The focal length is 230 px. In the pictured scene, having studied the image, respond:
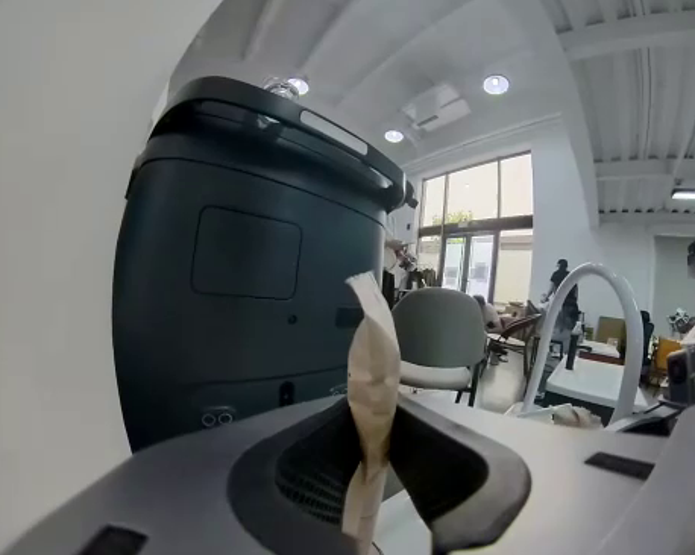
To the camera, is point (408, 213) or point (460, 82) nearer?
point (460, 82)

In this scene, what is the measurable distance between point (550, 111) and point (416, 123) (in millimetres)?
2963

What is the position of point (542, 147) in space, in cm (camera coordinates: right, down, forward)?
(382.1, -264.9, 328.0)

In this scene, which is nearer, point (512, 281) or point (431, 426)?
point (431, 426)

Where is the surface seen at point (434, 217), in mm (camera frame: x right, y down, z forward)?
(2347, -1646, 5830)

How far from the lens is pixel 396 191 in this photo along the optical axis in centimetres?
47.2

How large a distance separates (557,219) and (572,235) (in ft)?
1.396

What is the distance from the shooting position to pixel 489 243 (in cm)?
453.5

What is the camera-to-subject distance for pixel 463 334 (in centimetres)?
69.6

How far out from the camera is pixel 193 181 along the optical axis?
0.896ft

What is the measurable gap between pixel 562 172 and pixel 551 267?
6.113 ft

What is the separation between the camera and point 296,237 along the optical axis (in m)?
0.364

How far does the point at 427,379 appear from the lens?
81.9 cm

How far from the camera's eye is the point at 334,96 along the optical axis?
4.562 m

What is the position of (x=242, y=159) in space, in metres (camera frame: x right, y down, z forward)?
(-0.157, -0.173, 0.306)

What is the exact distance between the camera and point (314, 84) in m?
4.219

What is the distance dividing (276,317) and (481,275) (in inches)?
209.30

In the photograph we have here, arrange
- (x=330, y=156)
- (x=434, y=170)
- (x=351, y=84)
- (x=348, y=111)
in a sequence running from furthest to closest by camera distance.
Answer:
(x=434, y=170), (x=348, y=111), (x=351, y=84), (x=330, y=156)

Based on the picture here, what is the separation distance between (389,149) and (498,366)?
6.052 metres

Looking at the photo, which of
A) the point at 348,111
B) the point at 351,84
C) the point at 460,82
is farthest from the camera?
the point at 348,111

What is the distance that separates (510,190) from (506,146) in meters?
1.004

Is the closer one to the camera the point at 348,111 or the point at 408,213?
the point at 348,111

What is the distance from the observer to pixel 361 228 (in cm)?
45.8
